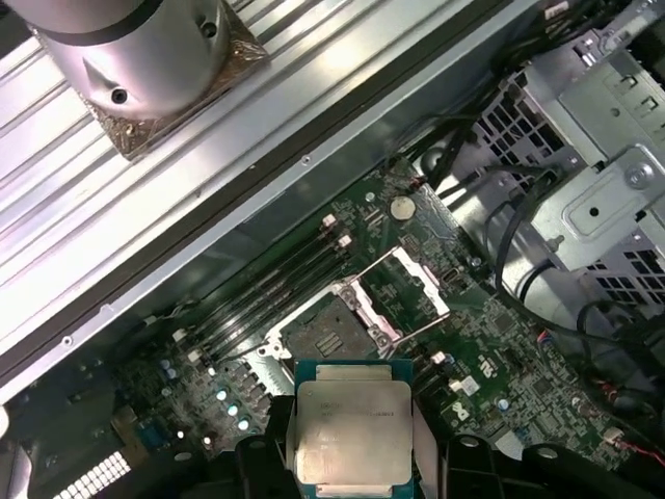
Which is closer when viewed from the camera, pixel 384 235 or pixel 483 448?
pixel 483 448

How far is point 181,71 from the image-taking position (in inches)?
12.95

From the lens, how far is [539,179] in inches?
10.83

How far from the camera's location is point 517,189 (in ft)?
1.138

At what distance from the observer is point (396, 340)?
327mm

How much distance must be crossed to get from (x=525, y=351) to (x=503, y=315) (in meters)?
0.033

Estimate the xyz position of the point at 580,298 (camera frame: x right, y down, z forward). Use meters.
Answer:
(0.210, 0.038, 0.344)

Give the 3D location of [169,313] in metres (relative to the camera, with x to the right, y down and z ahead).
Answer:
(-0.121, 0.045, 0.311)

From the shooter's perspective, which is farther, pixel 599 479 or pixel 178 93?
pixel 178 93

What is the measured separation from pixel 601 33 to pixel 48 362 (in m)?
0.352

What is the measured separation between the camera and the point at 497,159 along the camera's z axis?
34.8 centimetres

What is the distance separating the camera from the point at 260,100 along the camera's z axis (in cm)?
37.3

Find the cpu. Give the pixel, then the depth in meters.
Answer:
(353, 428), 0.151 meters

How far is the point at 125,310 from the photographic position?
18.9 cm

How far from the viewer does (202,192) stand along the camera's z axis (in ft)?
1.216

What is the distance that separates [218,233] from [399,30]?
0.288 meters

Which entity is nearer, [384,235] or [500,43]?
[500,43]

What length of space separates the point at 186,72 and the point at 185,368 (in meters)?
0.240
